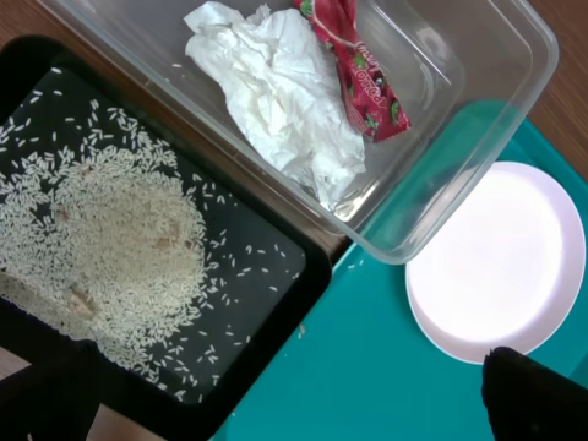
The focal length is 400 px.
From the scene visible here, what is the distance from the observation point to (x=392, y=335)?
367mm

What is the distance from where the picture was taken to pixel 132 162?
1.003 feet

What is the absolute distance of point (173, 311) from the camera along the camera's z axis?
12.77 inches

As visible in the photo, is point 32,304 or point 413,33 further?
point 413,33

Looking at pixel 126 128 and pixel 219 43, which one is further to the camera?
pixel 126 128

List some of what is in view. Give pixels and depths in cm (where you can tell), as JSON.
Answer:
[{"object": "black tray", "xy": [268, 265], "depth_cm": 33.7}, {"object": "napkin", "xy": [268, 85], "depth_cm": 29.1}, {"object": "clear tub", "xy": [478, 146]}]

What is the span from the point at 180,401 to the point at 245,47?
0.945 feet

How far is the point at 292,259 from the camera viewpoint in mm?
341

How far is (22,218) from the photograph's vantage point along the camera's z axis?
294 mm

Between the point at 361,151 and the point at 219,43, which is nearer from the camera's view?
the point at 219,43

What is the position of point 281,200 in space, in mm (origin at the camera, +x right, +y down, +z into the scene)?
(-11, -17, 334)

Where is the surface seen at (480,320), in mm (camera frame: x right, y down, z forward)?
(180, 96, 380)

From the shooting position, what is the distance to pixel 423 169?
0.331m

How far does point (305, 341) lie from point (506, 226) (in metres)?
0.217

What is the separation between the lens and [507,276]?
380mm

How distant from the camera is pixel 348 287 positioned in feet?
1.162

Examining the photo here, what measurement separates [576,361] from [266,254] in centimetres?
35.2
